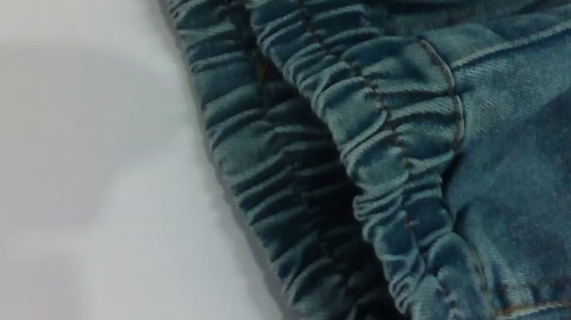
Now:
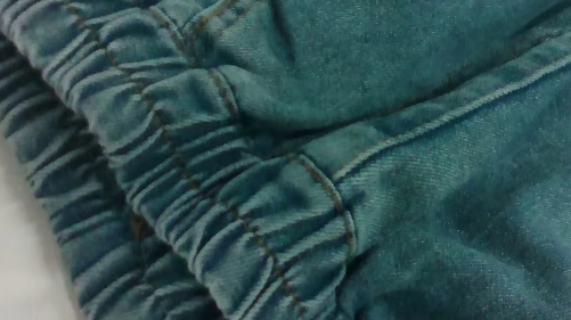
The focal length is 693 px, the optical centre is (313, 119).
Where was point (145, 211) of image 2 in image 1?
[273, 53]
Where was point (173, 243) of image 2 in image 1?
[299, 83]
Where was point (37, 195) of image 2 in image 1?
[178, 26]
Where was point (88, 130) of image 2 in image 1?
out of view
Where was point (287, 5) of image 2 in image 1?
out of view
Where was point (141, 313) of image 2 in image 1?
[261, 142]
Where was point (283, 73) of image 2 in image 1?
out of view
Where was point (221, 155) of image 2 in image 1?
[342, 14]
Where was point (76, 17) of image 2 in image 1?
out of view
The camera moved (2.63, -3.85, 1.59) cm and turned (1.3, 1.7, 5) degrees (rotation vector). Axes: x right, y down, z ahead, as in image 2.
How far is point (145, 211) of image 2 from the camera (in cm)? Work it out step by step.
Match in image 1: (273, 53)
Lens distortion: small
Corrected for the turn = (273, 53) rotated by (-1.3, -1.7, -5) degrees = (248, 73)
Parallax in y = 73 - 211 = -138 px
Pixels from centre = 73 - 119 = -46 px
Depth = (focal length * move down - pixels from centre * move ahead) / parallax = (693 * (-3.85) - (-46) * 1.59) / (-138) = (-2668.05 - (-73.14)) / (-138) = -2594.91 / (-138) = 18.8 cm
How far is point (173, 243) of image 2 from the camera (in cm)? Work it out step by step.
Match in image 1: (299, 83)
Lens distortion: small
Corrected for the turn = (299, 83) rotated by (-1.3, -1.7, -5) degrees = (276, 101)
Parallax in y = 101 - 243 = -142 px
Pixels from centre = 101 - 119 = -18 px
Depth = (focal length * move down - pixels from centre * move ahead) / parallax = (693 * (-3.85) - (-18) * 1.59) / (-142) = (-2668.05 - (-28.62)) / (-142) = -2639.43 / (-142) = 18.6 cm
